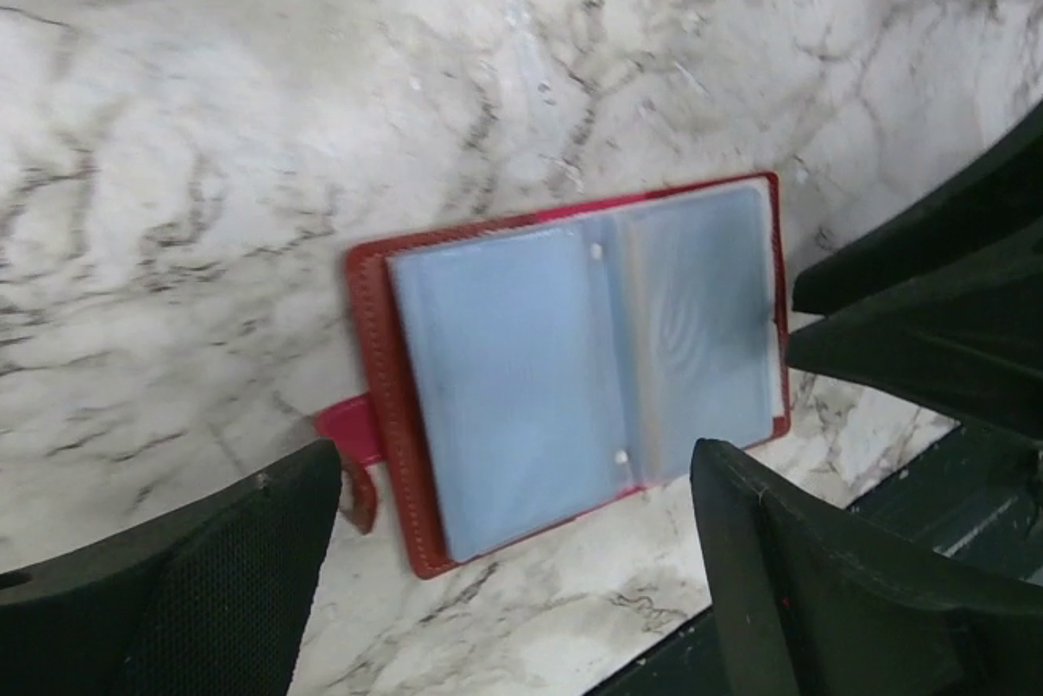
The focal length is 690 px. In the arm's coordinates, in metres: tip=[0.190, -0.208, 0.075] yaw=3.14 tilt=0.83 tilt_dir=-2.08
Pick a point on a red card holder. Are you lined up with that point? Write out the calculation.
Red card holder: pixel (371, 424)
Spot straight below the gripper: (429, 403)
Error right in the picture ≈ -0.015 m
Error up in the picture ≈ -0.005 m
Picture right, in the arm's axes = (cos(yaw), sin(yaw)) = (cos(3.14), sin(3.14)) = (-1.000, 0.002)
Picture up, in the arm's axes = (-sin(yaw), cos(yaw)) = (-0.002, -1.000)
Move = error right × picture right + error up × picture up = -0.015 × (-1.000, 0.002) + (-0.005) × (-0.002, -1.000) = (0.015, 0.005) m
New position = tip + move = (0.190, -0.208) + (0.015, 0.005) = (0.205, -0.203) m
Distance to move = √(0.015² + 0.005²) = 0.016 m
Lined up (within 0.02 m)? 0.016 < 0.02, so yes
